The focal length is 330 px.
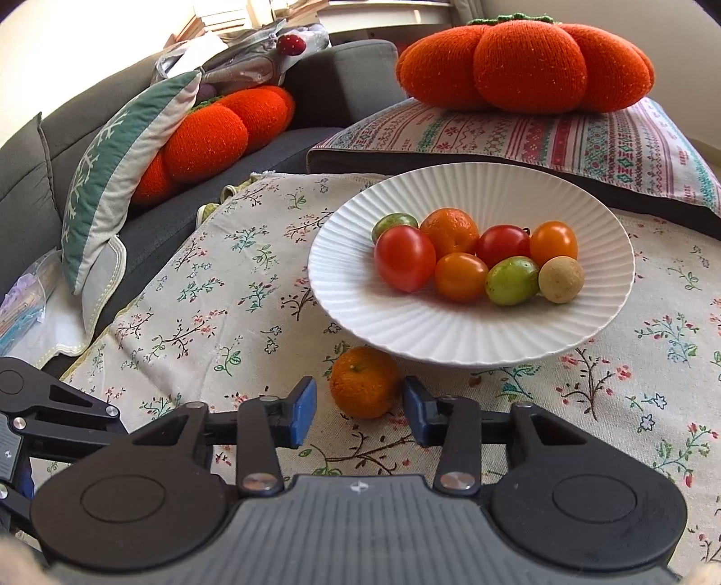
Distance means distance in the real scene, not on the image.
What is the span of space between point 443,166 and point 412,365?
18.8cm

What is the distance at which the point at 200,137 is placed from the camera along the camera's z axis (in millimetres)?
423

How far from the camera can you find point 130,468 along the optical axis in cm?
5.1

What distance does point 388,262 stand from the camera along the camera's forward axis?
19.5cm

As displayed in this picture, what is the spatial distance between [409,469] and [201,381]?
0.518ft

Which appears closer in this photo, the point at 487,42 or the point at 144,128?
the point at 487,42

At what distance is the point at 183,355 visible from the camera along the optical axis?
0.814ft

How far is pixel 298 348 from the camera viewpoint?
0.22 meters

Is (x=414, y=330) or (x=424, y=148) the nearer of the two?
(x=414, y=330)

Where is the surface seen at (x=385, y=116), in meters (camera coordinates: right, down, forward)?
(0.041, -0.269, 0.423)

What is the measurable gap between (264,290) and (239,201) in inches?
7.32

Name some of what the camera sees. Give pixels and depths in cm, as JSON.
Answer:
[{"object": "mandarin", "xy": [365, 383], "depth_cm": 14.3}, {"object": "white ribbed plate", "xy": [451, 347], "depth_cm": 14.9}, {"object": "cherry tomatoes", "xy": [406, 263], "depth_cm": 19.2}]

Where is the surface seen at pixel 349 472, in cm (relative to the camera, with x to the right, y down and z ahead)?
(-0.3, 8.2, 15.0)

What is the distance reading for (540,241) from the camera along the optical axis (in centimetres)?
17.6

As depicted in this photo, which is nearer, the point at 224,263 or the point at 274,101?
the point at 224,263

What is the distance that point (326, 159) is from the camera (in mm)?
428

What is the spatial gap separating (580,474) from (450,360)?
89 mm

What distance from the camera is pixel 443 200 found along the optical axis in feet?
0.87
